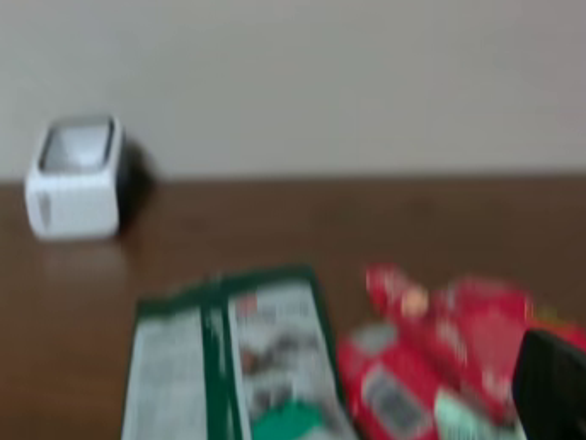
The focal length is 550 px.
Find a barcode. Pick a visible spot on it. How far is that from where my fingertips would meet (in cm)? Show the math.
Where the fingertips would meet: pixel (223, 388), depth: about 9.5 cm
Barcode: pixel (402, 416), depth: about 28.2 cm
Forward = object depth - fingertip depth = 28.2 - 9.5 = 18.7 cm
Right of the fingertips: about 9.1 cm
Down from the fingertips: about 8.4 cm
Total distance = sqrt(forward^2 + right^2 + down^2) = sqrt(18.7^2 + 9.1^2 + 8.4^2) = 22.4 cm
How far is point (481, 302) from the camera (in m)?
0.331
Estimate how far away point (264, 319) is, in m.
0.367
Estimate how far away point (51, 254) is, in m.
0.519
